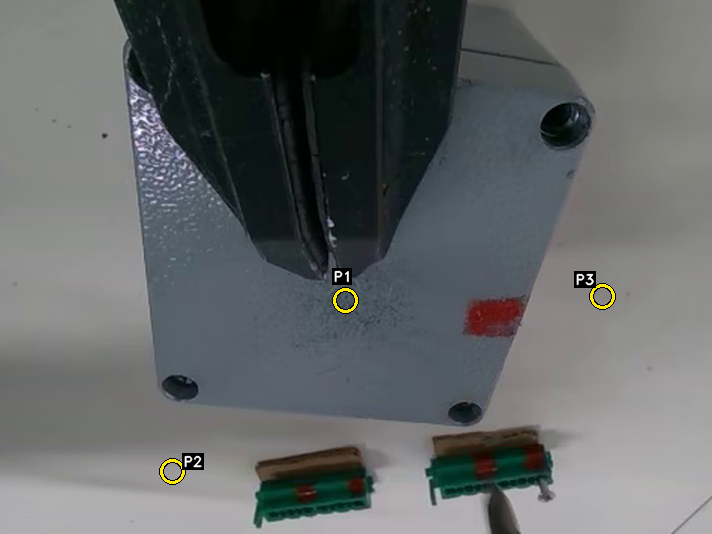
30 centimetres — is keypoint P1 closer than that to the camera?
yes
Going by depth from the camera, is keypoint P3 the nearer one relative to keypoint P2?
yes
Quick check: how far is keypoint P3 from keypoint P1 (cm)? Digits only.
9.0
